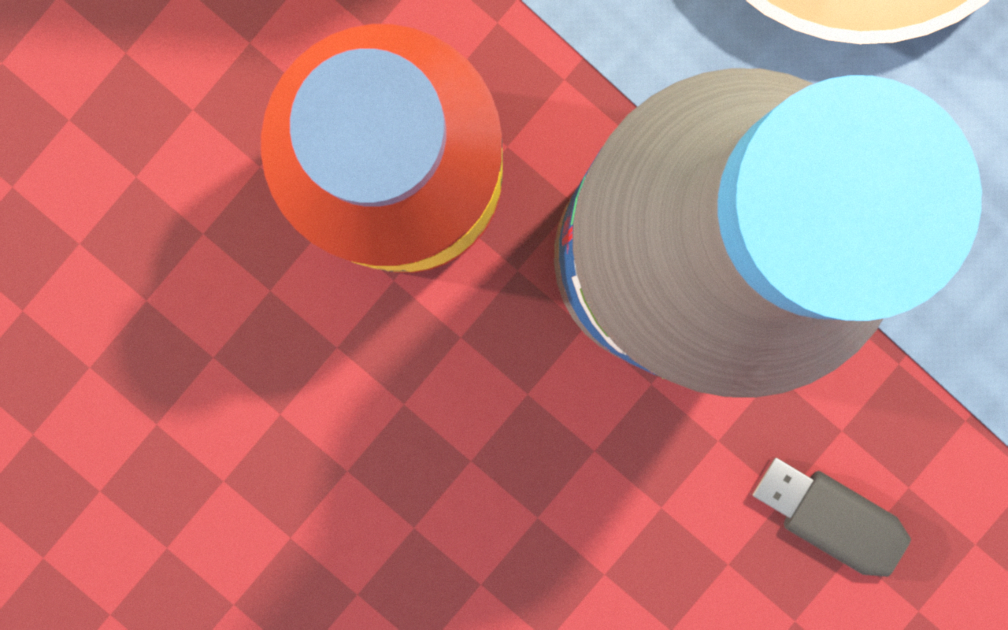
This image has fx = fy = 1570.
1. How far from the camera would you say the plug at pixel <834, 518> is, in cm?
41.5 cm
2. please estimate depth for the bottle at pixel <765, 226>
Measure in cm.
19.2 cm
3. Which one is more distant from the lens: the spot at pixel <335, 154> or the spot at pixel <428, 1>?
the spot at pixel <428, 1>
4. Tell me how far into the scene the spot at pixel <835, 162> sits, measured from the camera. Measure in cm.
19.2 cm
5. Which is closer to the camera if you compare the spot at pixel <807, 498> and the spot at pixel <369, 253>?
the spot at pixel <369, 253>
